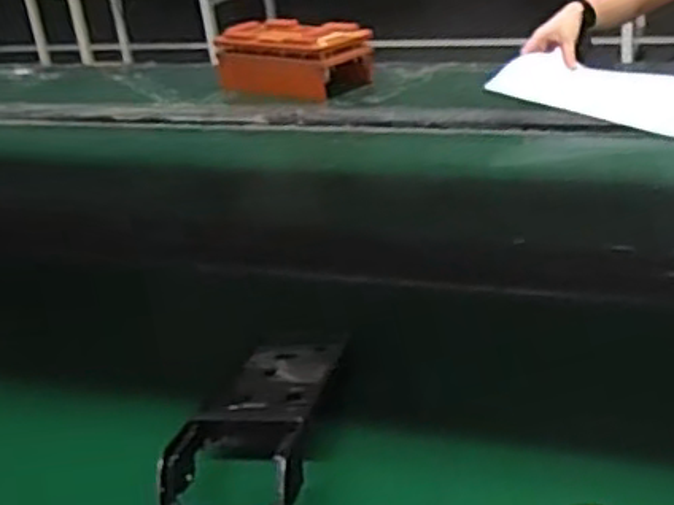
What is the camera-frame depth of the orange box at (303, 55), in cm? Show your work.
Edges: (216, 56), (371, 64)
Actual size across the view ≈ 25.4 cm
Size in pixels = √((371 − 216)² + (64 − 56)²) = 155 px
Focal length ≈ 890 px
Distance from the camera = focal length × actual size / size in pixels = 890 × 25.4 / 155 = 145.8 cm
